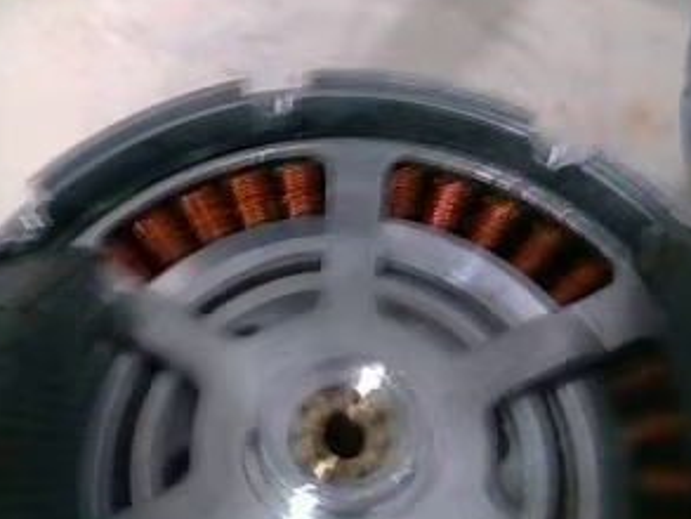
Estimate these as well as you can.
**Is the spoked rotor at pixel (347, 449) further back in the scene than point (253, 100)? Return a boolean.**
False

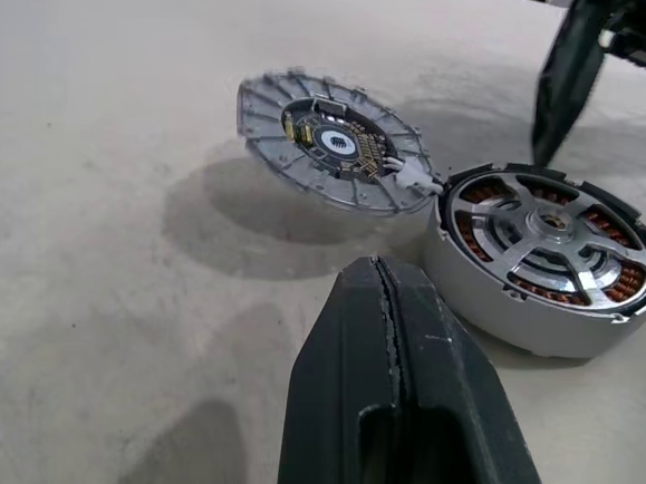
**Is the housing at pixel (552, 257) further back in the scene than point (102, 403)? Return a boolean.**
True

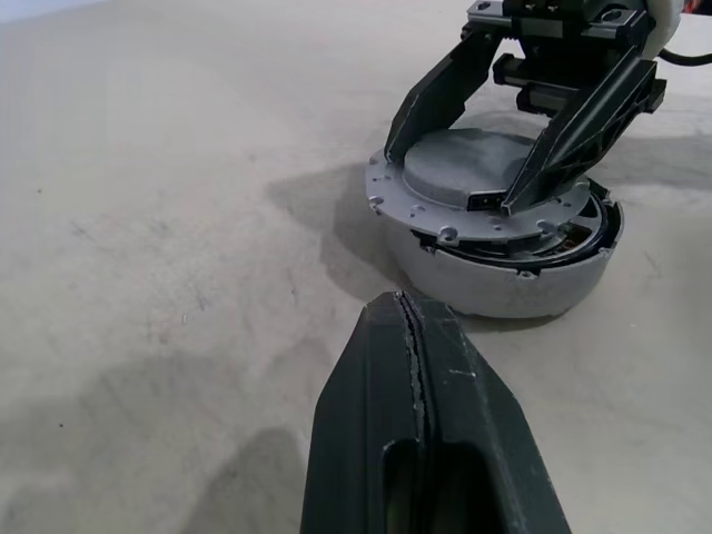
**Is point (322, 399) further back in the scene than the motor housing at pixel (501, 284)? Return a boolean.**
False

